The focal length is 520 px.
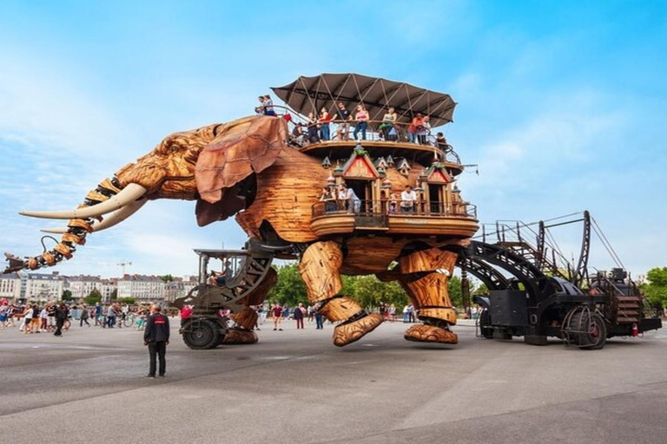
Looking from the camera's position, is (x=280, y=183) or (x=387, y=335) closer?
(x=280, y=183)

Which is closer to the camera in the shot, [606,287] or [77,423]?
[77,423]

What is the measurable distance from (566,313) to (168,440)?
13808mm

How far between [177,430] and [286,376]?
387 cm

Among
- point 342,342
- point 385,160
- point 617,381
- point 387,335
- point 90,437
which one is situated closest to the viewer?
point 90,437

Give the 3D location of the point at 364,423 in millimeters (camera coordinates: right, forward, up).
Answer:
(355, 5953, -2325)

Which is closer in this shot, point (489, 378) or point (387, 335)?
point (489, 378)

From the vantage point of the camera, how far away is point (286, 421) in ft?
19.8

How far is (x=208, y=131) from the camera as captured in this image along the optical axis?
1455 centimetres

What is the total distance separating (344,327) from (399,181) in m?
4.52

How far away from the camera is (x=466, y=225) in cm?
1358

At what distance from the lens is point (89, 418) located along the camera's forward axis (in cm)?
618

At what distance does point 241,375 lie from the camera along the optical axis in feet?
31.2

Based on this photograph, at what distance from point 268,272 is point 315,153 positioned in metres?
4.11

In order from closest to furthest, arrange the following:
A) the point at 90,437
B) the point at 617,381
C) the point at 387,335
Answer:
1. the point at 90,437
2. the point at 617,381
3. the point at 387,335

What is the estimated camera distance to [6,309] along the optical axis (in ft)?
95.2

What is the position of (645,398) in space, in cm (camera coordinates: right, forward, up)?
(440, 728, -249)

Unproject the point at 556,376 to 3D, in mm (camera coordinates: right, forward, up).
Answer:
(3993, 9266, -2779)

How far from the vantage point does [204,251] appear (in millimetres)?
15688

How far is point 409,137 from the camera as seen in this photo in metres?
15.6

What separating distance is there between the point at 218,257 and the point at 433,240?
656 cm

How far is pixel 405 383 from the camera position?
28.3 feet

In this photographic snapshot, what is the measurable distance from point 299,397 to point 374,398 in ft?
3.56
